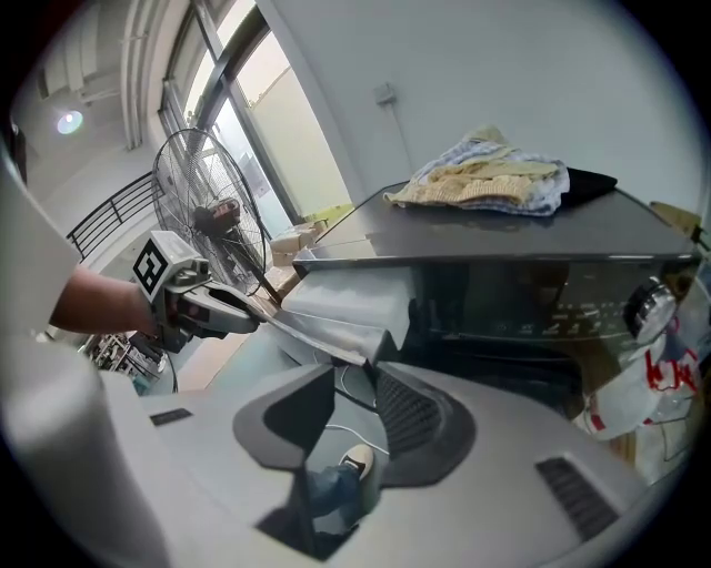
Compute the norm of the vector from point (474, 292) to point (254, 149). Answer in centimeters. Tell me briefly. distance from point (474, 292) to point (254, 149) is roughly 210.5 centimeters
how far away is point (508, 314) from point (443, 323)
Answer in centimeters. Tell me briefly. The direct distance between point (443, 323) and point (508, 314) works out to 6.6 centimeters.
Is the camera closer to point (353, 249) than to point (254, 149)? yes
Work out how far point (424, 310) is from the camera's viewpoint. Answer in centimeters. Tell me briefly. Seen from the camera, point (424, 310) lies at a depth of 16.8 centimeters.
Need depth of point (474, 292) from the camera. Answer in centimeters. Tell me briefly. The camera is separated from point (474, 292) by 12.8 centimeters.
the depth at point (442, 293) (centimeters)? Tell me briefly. The distance from the camera to point (442, 293) is 14.7 centimeters.
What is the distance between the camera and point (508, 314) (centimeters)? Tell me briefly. The camera is separated from point (508, 314) by 12.1 centimeters.
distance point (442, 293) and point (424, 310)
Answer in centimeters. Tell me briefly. Between point (442, 293) and point (424, 310), the distance is 3.0 centimeters.
